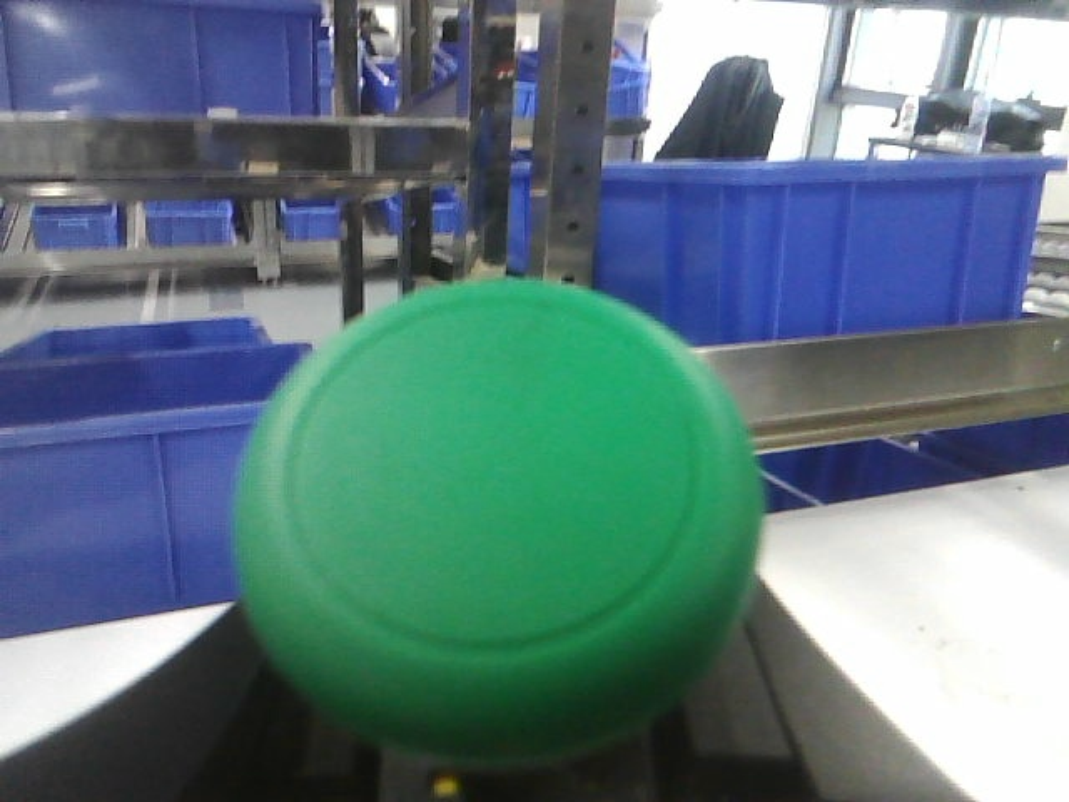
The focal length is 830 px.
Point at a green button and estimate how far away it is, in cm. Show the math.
Location: (496, 518)
Opposite edges: (234, 522), (760, 522)
Size in pixels = 760 - 234 = 526 px
Actual size ~ 4.5 cm
Depth = focal length * actual size / size in pixels = 830 * 4.5 / 526 = 7.1 cm
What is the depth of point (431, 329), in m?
0.080
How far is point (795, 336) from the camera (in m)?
0.728
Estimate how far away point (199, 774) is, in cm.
6.5
